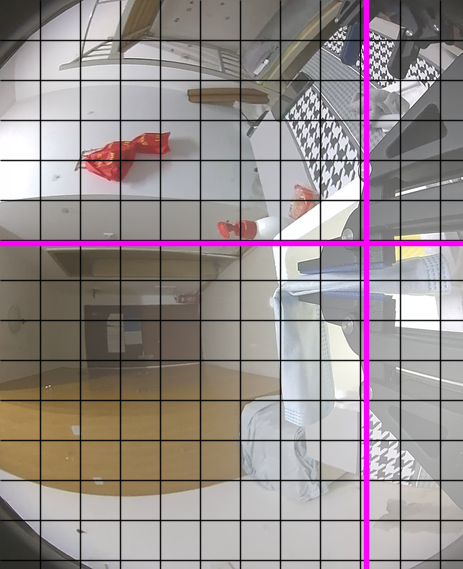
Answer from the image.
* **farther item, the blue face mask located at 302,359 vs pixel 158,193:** pixel 158,193
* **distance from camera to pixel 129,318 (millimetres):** 3248
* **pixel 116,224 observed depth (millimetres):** 1381
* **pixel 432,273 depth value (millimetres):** 74
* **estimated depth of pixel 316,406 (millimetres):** 115
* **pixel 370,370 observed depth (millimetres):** 69
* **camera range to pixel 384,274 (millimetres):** 85
